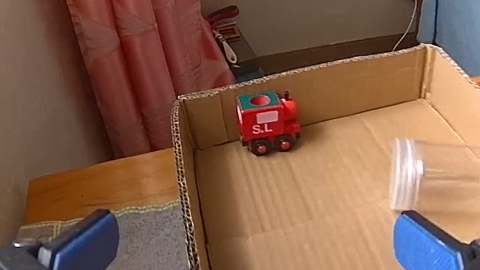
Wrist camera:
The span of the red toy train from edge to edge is 51 millimetres.
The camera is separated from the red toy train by 384 millimetres.
